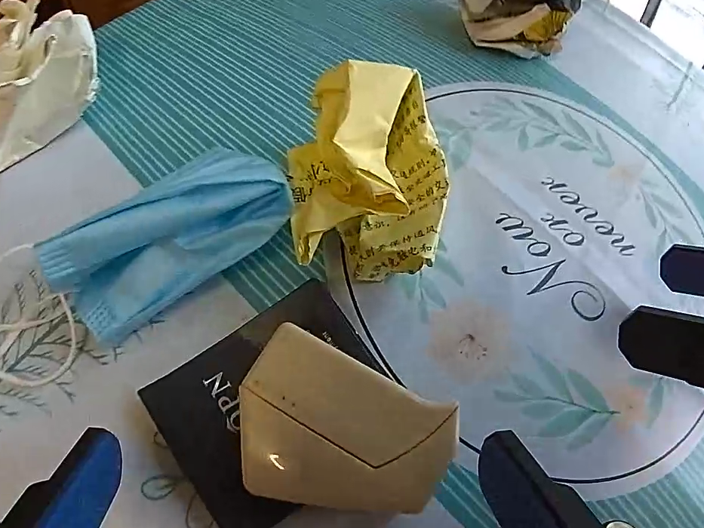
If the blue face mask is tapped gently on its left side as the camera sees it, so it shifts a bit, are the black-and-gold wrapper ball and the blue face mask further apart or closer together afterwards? Closer together.
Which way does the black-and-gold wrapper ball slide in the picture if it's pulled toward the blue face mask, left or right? Left.
